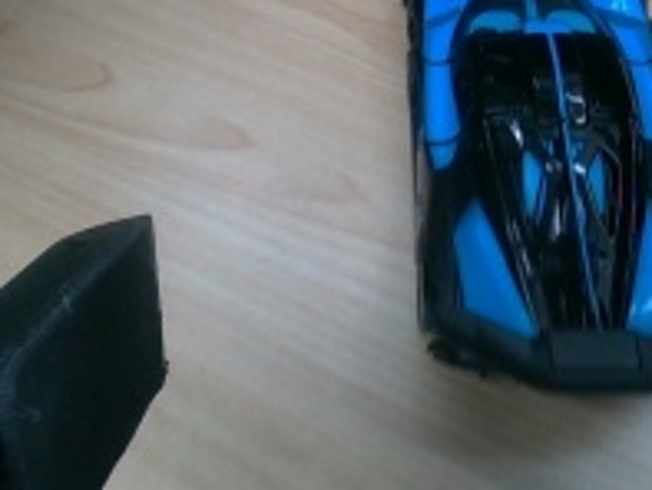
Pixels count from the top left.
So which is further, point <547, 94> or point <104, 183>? point <104, 183>
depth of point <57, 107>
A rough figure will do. 215mm
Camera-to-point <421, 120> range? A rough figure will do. 178mm
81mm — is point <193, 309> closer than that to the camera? no
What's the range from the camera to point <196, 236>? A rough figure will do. 192mm
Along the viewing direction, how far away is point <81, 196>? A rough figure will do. 200mm
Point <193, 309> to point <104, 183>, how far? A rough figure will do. 47mm
